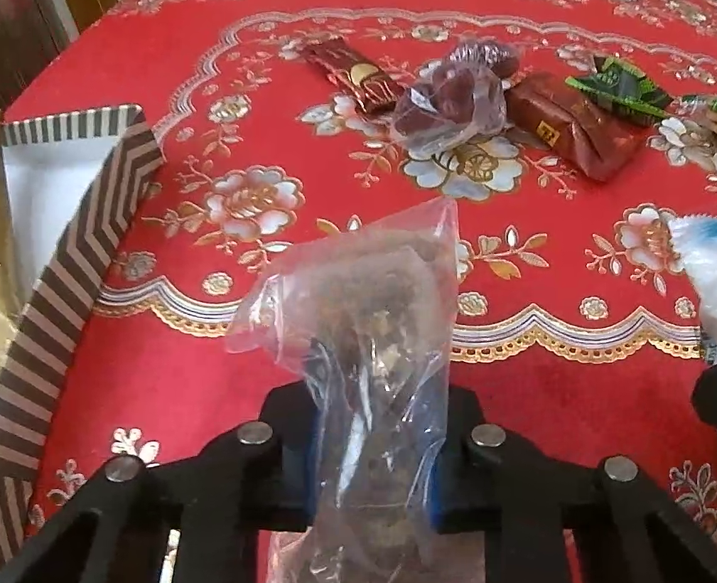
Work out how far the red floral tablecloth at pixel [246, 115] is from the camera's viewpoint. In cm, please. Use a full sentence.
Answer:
Along the camera's viewing axis, the red floral tablecloth at pixel [246, 115] is 23.1 centimetres out.
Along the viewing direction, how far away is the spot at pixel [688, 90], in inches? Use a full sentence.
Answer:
From the lens, the spot at pixel [688, 90] is about 9.1 inches away.
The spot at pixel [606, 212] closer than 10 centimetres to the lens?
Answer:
No.
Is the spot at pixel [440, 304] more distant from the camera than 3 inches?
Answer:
Yes.
